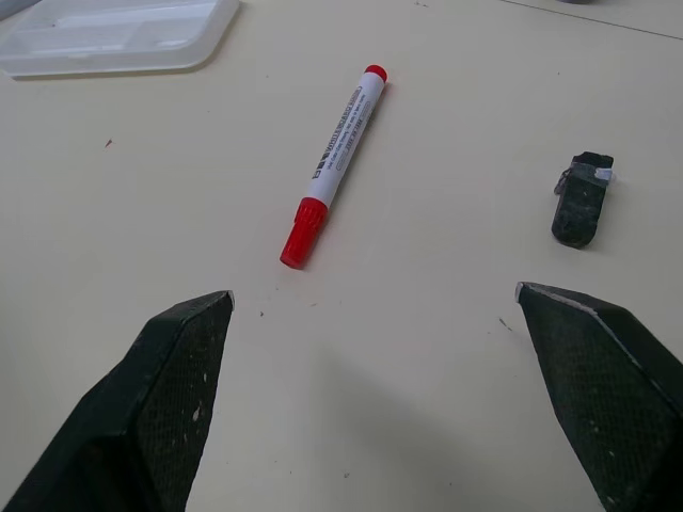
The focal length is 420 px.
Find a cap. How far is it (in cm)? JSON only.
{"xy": [578, 198], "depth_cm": 16.5}
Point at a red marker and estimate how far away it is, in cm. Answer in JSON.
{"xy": [333, 162], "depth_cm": 20.2}
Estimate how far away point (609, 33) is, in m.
0.23
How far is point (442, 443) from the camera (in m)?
0.12
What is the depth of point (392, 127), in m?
0.23
